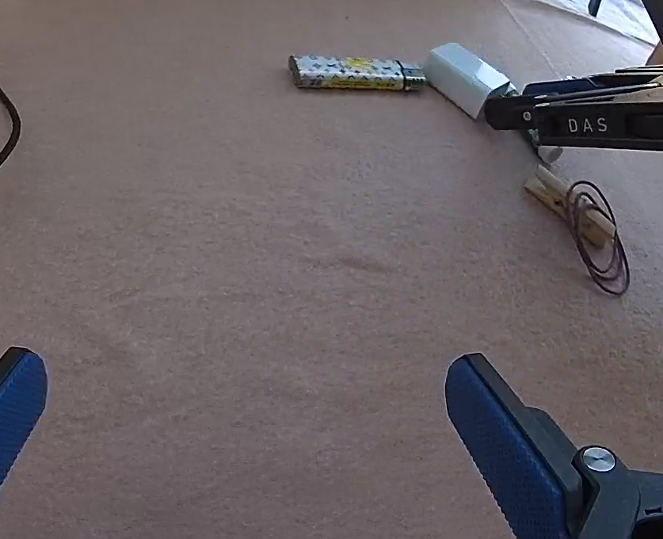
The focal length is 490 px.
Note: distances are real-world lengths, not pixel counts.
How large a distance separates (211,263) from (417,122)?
0.483 ft

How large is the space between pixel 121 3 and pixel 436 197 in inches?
9.31

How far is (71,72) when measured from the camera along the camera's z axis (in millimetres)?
220

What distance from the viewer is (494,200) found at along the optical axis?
0.803 feet

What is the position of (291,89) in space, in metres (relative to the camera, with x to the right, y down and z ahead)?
(-0.020, -0.097, 0.252)

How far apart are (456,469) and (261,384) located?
7.8 cm

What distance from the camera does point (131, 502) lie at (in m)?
0.13

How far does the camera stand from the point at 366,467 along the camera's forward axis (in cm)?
15.8

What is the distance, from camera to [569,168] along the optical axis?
0.28 meters

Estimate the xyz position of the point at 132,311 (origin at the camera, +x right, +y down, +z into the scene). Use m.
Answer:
(-0.070, 0.016, 0.164)

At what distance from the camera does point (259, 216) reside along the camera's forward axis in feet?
0.66

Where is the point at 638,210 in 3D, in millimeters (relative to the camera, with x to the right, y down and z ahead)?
(210, -31, 281)

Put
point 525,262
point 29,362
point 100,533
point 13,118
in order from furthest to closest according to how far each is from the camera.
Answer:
1. point 525,262
2. point 13,118
3. point 100,533
4. point 29,362

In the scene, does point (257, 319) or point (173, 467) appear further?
point (257, 319)

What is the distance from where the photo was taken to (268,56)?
26.4 cm

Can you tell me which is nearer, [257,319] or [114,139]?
[257,319]

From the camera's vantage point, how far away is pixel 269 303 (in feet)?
0.59

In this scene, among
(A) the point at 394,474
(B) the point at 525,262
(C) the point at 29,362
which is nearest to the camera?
(C) the point at 29,362

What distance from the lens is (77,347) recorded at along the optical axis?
15.1 centimetres

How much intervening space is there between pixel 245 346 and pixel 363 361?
0.143 ft

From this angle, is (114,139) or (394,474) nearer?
(394,474)

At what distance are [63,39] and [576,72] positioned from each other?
405mm

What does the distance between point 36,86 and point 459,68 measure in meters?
0.24
